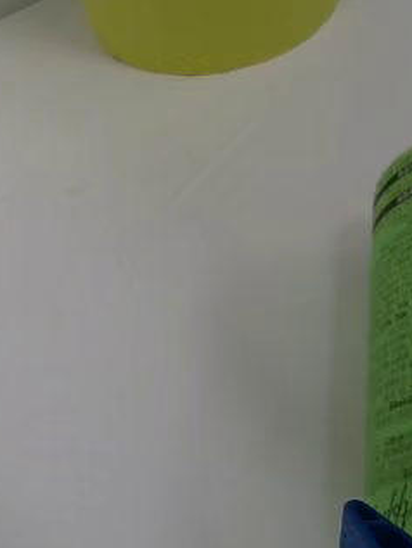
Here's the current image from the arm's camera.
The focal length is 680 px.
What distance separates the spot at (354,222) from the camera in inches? 12.7 inches, roughly.
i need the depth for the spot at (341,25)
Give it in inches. Somewhere near 16.6 inches.
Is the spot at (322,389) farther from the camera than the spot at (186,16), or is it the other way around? I think the spot at (186,16).
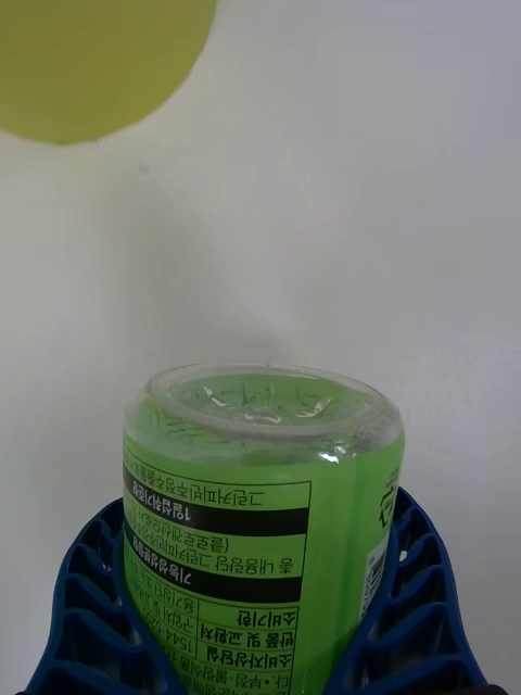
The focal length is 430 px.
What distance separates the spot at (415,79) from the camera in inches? 7.9 inches, roughly.
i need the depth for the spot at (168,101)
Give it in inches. Somewhere near 8.5 inches.
